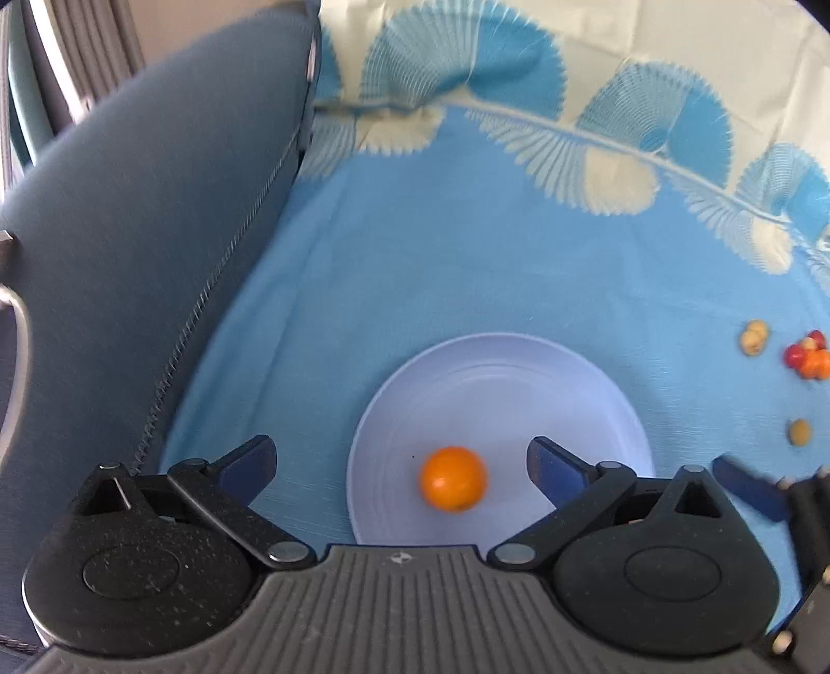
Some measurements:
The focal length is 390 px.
Could a parallel gripper set to 4 in close around the orange?
yes
Report the point-to-point distance between the pale blue plate at (581, 374) and the orange at (454, 478).
about 4.6 in
